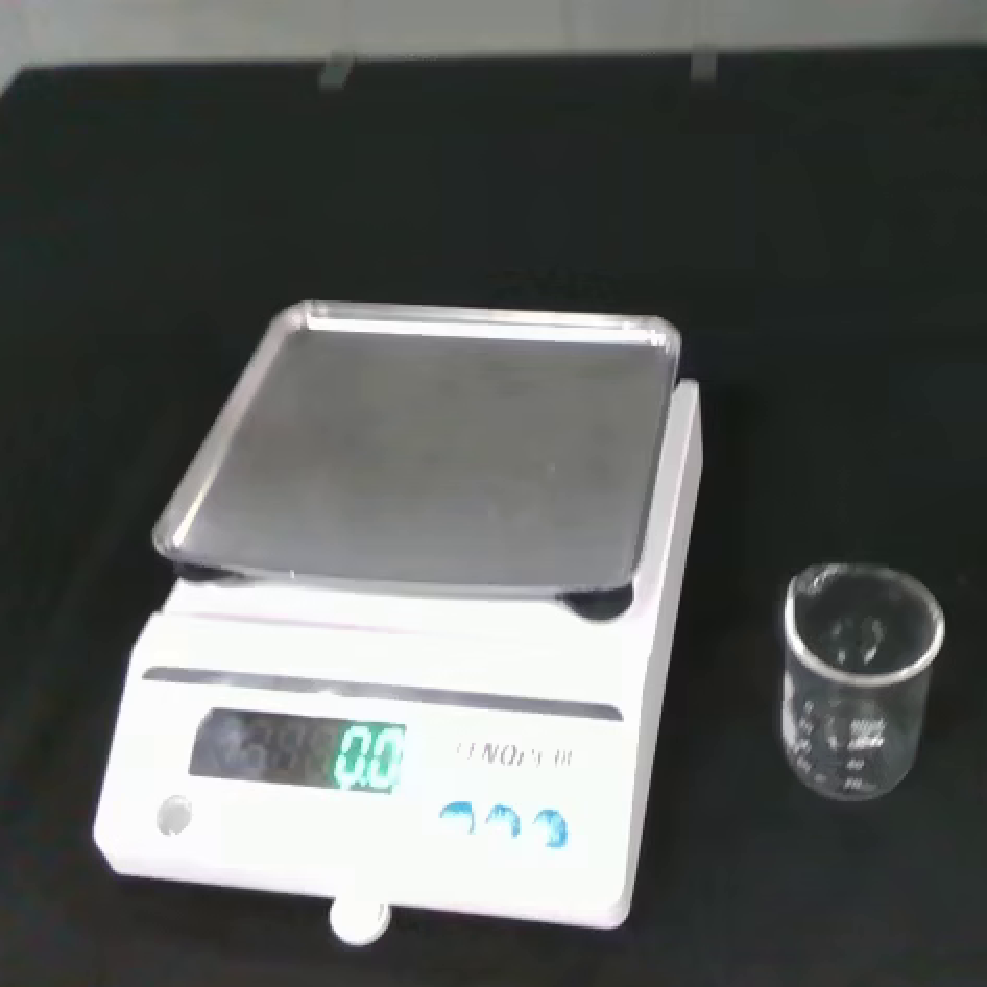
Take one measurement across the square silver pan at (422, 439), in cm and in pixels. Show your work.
Actual span ~ 18.3 cm
Opposite edges: (205, 439), (657, 459)
Span in the image = sqrt((657 - 205)**2 + (459 - 439)**2) = 452 px
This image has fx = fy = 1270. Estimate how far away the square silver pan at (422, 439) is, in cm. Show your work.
Depth = focal length * actual span / span in the image = 1270 * 18.3 / 452 = 51.4 cm
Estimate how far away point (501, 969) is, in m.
0.432
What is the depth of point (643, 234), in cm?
73.8
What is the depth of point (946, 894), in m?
0.441
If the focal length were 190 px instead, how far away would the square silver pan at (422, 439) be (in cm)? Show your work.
Depth = focal length * actual span / span in the image = 190 * 18.3 / 452 = 7.7 cm
